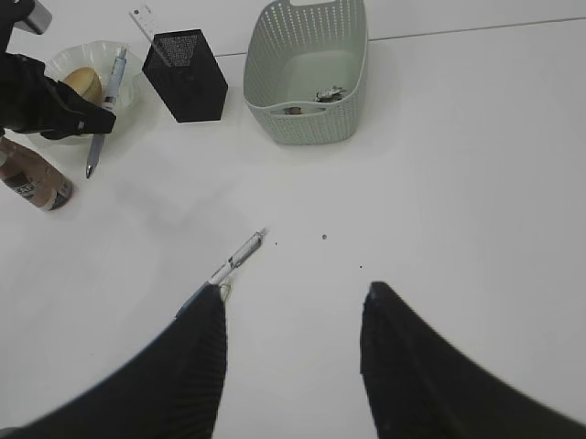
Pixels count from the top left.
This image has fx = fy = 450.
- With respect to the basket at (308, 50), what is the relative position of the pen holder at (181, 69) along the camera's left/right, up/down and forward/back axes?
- Left 16.9 cm, down 6.1 cm and back 10.8 cm.
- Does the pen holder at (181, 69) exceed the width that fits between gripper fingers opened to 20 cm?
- Nope.
